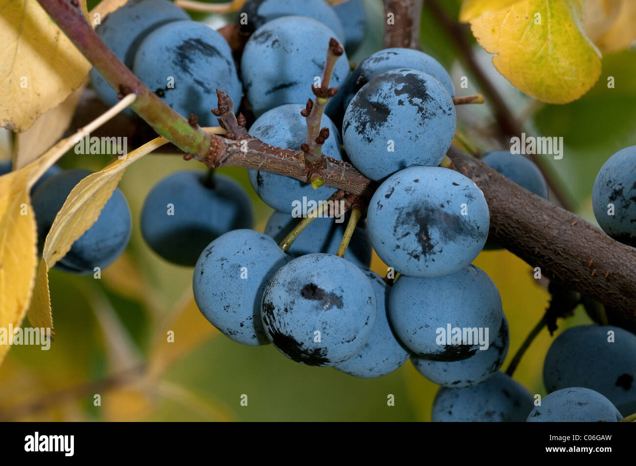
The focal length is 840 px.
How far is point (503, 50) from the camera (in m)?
0.102
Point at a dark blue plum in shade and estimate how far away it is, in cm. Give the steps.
Position in the image: (237, 283)
Edges: (230, 338), (244, 229)
Apparent size = √((244 - 230)² + (338 - 229)²) = 110 px
Physical size ≈ 1.2 cm
Depth = focal length · physical size / apparent size = 840 · 1.2 / 110 = 9.2 cm
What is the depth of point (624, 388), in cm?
10.3
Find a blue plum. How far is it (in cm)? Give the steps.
Position in the image: (428, 221)
Edges: (367, 222), (489, 221)
Apparent size = √((489 - 367)² + (222 - 221)²) = 122 px
Physical size ≈ 1.2 cm
Depth = focal length · physical size / apparent size = 840 · 1.2 / 122 = 8.3 cm
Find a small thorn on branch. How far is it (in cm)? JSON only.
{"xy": [229, 117], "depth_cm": 8.4}
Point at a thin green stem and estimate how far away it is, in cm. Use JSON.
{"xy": [525, 345], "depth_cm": 11.2}
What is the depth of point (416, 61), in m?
0.096
